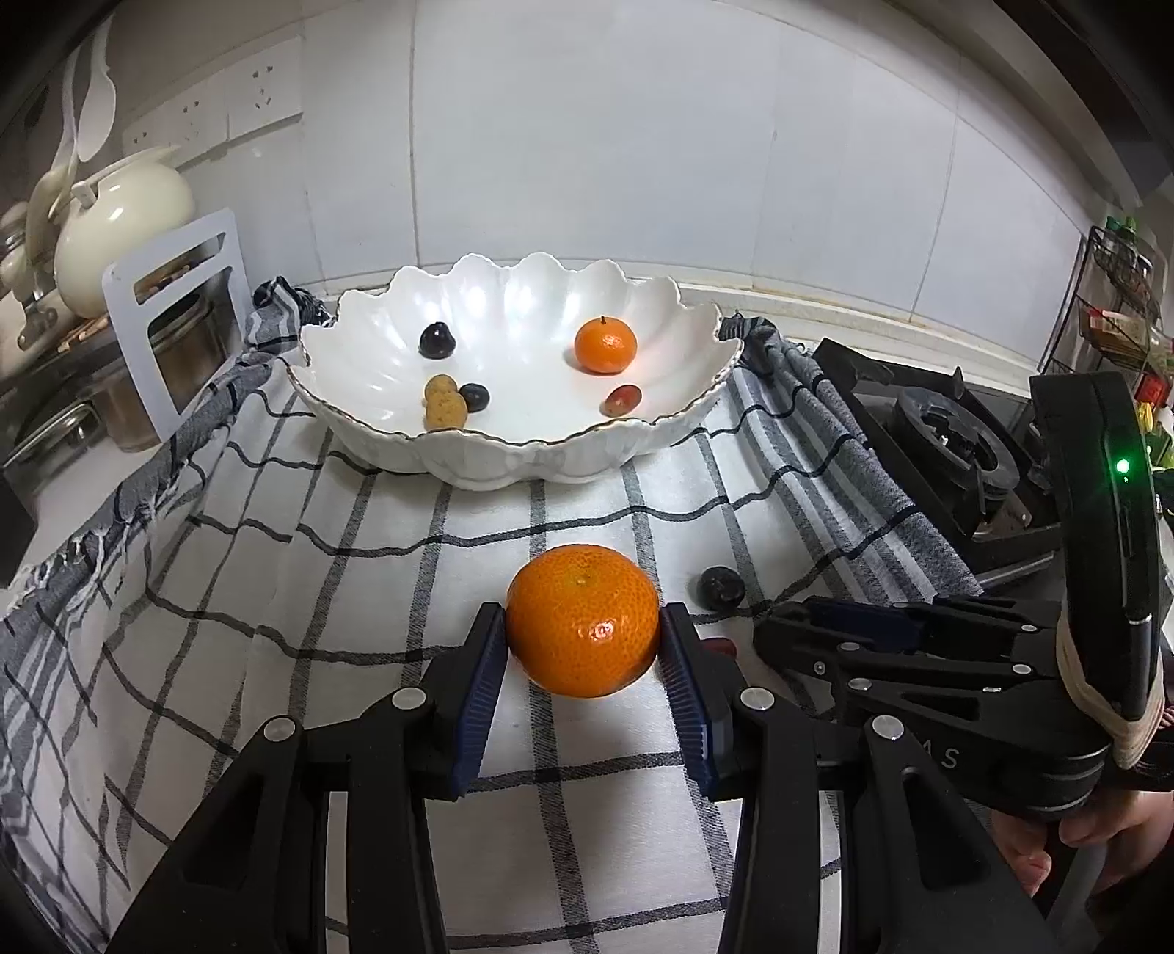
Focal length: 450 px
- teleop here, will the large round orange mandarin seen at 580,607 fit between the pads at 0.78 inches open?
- no
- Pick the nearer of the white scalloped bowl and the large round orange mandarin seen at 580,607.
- the large round orange mandarin
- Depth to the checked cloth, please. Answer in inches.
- roughly 7 inches
